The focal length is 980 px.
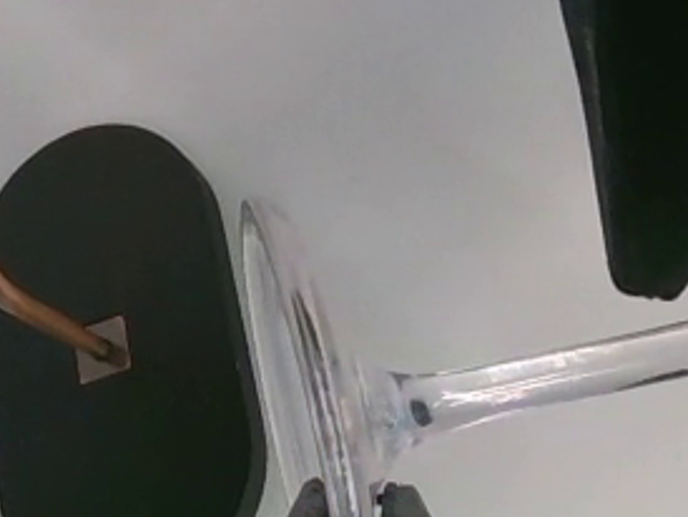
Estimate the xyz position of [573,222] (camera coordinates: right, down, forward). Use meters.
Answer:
(0.093, -0.014, 0.397)

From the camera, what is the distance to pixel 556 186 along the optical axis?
1.327ft

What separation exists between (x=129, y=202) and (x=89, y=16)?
124mm

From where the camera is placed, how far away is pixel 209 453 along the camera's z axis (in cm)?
39.3

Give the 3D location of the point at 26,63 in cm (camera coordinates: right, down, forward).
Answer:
(-16.2, -9.8, 52.2)

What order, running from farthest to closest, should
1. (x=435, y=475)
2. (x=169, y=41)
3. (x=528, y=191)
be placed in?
(x=169, y=41)
(x=528, y=191)
(x=435, y=475)

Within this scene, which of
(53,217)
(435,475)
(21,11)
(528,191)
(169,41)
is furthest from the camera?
(21,11)

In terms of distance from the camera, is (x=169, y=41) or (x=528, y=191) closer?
(x=528, y=191)

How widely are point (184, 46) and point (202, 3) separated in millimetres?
24

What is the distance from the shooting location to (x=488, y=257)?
40.3cm

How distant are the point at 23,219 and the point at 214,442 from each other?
0.152 metres

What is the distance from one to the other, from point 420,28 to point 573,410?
18.8cm

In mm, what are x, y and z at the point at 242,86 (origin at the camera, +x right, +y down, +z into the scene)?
(-47, -79, 472)

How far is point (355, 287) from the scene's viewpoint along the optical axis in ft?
1.369

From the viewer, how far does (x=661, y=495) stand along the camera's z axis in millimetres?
348

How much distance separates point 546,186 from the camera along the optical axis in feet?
1.332

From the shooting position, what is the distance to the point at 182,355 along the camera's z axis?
413 mm

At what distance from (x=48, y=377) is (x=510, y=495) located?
207 millimetres

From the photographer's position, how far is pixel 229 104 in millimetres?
472

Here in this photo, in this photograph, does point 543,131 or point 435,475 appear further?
point 543,131

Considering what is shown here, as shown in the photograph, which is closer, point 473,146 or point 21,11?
point 473,146

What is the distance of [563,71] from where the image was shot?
0.422 m

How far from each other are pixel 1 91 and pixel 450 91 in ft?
0.782
